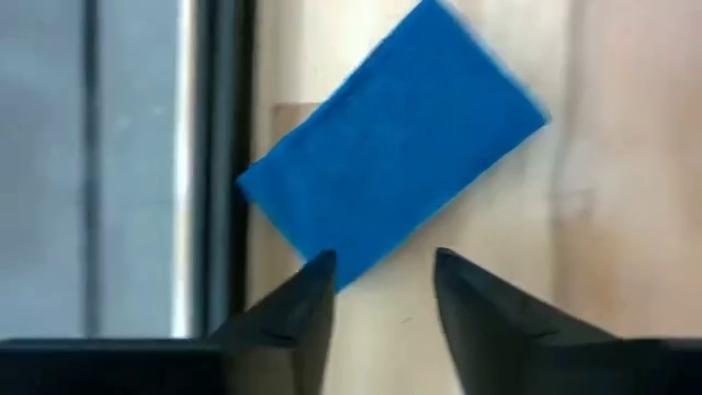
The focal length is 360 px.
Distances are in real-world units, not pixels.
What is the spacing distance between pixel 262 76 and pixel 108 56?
0.292 ft

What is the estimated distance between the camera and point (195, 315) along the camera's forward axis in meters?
0.15

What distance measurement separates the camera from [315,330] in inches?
2.89

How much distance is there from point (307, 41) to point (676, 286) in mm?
167

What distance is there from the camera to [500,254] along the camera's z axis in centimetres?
13.6

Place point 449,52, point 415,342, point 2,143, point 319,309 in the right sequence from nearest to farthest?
point 319,309, point 449,52, point 415,342, point 2,143

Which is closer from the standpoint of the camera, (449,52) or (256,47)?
(449,52)

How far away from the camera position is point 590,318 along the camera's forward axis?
0.427 feet

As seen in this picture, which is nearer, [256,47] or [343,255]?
[343,255]

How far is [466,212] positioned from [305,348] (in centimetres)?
9.3

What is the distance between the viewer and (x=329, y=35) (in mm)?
148

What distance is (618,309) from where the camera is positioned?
0.13 metres

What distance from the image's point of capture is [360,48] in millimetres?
145

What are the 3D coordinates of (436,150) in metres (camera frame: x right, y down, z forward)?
(0.028, -0.017, 0.120)

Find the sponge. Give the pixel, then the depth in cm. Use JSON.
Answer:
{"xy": [394, 140], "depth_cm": 12.1}

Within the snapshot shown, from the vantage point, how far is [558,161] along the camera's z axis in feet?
0.43

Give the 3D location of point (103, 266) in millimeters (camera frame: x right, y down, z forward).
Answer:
(-133, 35, 187)
